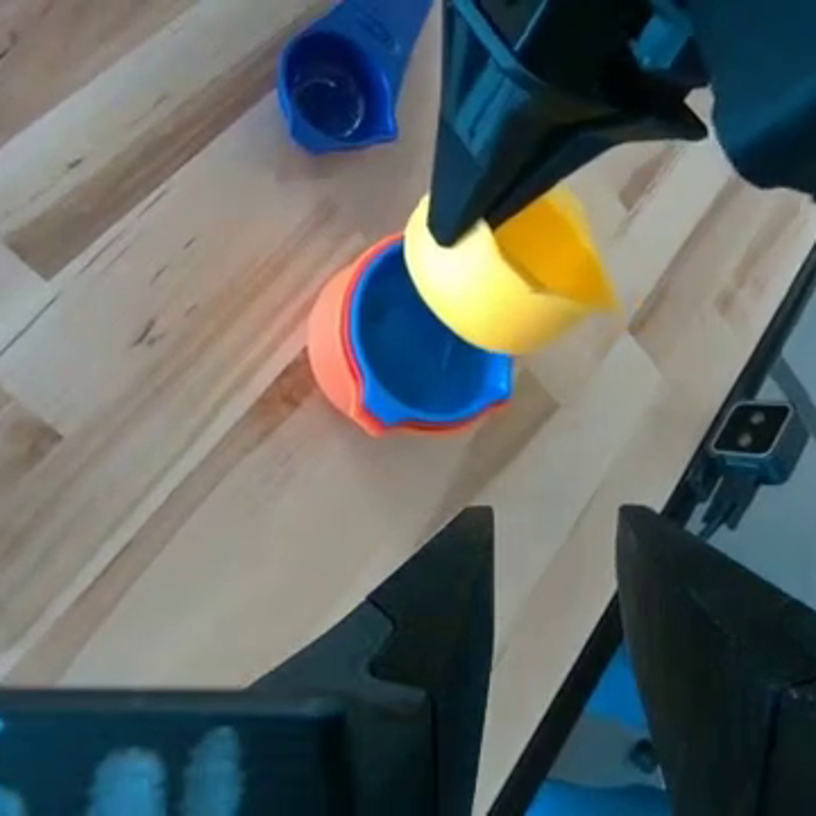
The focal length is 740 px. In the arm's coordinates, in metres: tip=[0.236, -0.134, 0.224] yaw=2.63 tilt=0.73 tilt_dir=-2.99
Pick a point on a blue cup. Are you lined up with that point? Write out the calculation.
Blue cup: pixel (343, 60)
Where the gripper would land if lowered vertically: (192, 495)
Offset right in the image: about 0.054 m
Offset up in the image: about 0.196 m
Image right, in the arm's axes = (cos(yaw), sin(yaw)) = (cos(2.63), sin(2.63)) = (-0.872, 0.490)
Image up, in the arm's axes = (-sin(yaw), cos(yaw)) = (-0.490, -0.872)
Move = offset right * image right + offset up * image up = 0.054 * (-0.872, 0.490) + 0.196 * (-0.490, -0.872) = (-0.143, -0.144) m
Goal = tip + move = (0.236, -0.134) + (-0.143, -0.144) = (0.093, -0.278) m
Distance to move = sqrt((-0.143)^2 + (-0.144)^2) = 0.203 m
Lined up (within 0.02 m)? 0.203 >= 0.02, so no
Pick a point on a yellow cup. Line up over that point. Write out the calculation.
Yellow cup: pixel (508, 284)
Where the gripper would land if lowered vertically: (192, 495)
Offset right in the image: about 0.064 m
Offset up in the image: about 0.069 m
Image right, in the arm's axes = (cos(yaw), sin(yaw)) = (cos(2.63), sin(2.63)) = (-0.872, 0.490)
Image up, in the arm's axes = (-sin(yaw), cos(yaw)) = (-0.490, -0.872)
Move = offset right * image right + offset up * image up = 0.064 * (-0.872, 0.490) + 0.069 * (-0.490, -0.872) = (-0.090, -0.029) m
Goal = tip + move = (0.236, -0.134) + (-0.090, -0.029) = (0.146, -0.163) m
Distance to move = sqrt((-0.090)^2 + (-0.029)^2) = 0.095 m
Lined up to begin with (within 0.02 m)? 0.095 >= 0.02, so no
